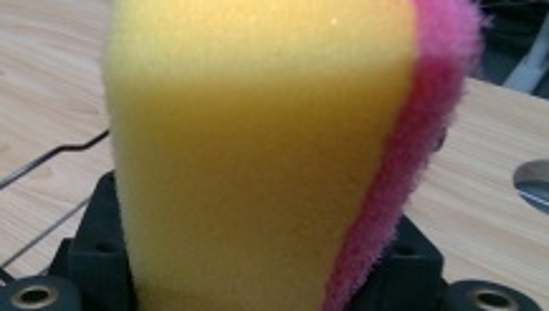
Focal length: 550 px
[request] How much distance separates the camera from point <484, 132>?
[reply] 14.8 in from the camera.
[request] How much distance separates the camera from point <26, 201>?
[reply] 12.1 in from the camera.
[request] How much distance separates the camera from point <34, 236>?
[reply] 11.3 in from the camera.
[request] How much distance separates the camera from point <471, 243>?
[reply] 12.0 in from the camera.
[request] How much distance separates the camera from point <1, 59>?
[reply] 16.5 in from the camera.
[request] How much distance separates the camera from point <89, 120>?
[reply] 14.5 in from the camera.
